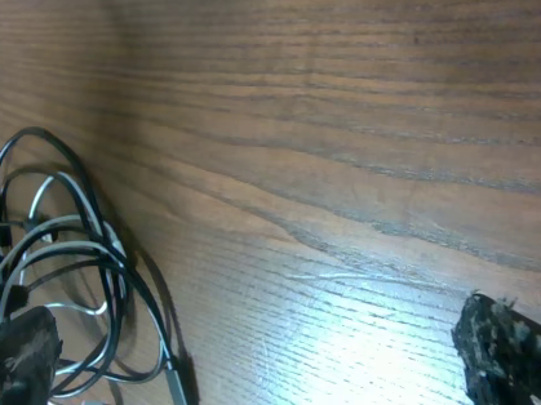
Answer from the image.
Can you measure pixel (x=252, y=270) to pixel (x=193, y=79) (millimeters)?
around 115 millimeters
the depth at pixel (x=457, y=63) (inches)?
around 6.8 inches
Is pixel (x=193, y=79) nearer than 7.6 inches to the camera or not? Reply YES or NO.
NO
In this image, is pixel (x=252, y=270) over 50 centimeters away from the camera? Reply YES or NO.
NO
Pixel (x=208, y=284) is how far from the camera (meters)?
around 0.250 meters
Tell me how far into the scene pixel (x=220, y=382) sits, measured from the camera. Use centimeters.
around 25.2 centimeters
